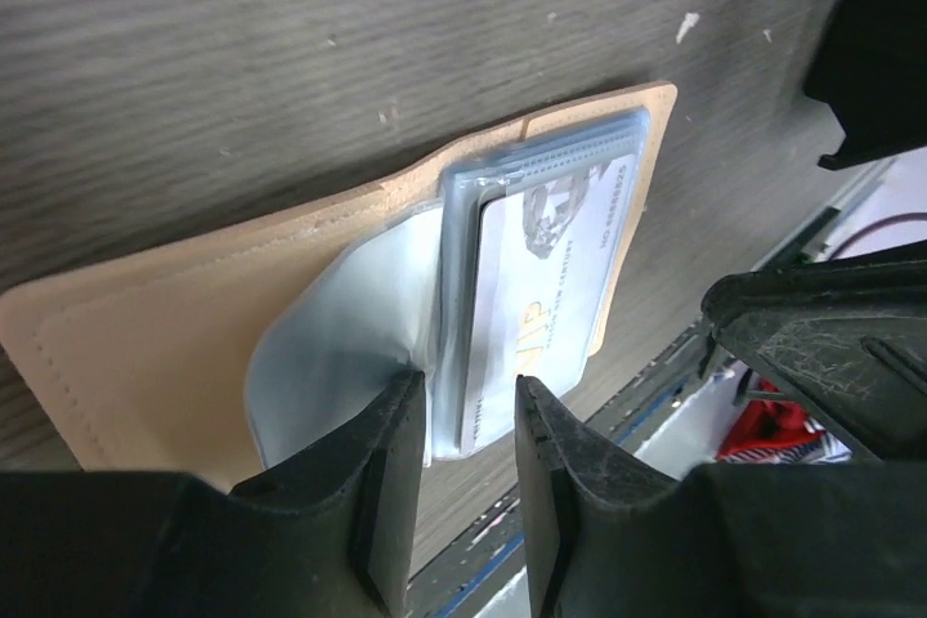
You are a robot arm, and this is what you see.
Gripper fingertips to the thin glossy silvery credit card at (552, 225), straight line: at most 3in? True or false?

true

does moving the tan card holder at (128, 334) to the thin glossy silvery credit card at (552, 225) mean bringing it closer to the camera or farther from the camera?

farther

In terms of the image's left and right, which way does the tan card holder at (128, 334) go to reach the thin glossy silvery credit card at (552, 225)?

right

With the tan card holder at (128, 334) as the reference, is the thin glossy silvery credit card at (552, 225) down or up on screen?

up

